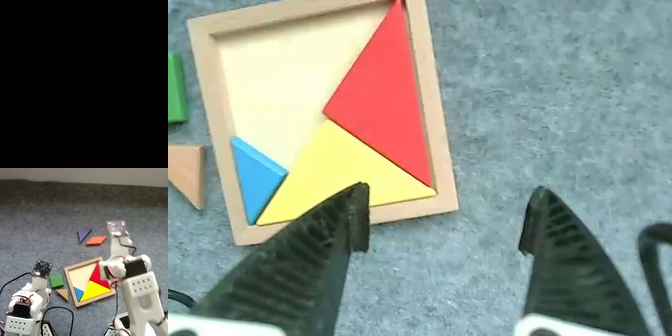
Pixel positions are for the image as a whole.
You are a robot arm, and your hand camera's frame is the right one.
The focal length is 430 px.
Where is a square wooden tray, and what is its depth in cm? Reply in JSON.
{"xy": [314, 3], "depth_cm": 21.7}
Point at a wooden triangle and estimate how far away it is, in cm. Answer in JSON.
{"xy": [180, 168], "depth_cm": 22.8}
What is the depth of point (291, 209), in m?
0.228
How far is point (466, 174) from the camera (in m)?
0.229
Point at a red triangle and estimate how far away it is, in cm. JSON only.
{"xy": [381, 100], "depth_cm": 21.8}
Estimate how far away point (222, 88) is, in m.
0.226
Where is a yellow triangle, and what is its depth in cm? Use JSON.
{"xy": [339, 172], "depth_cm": 22.4}
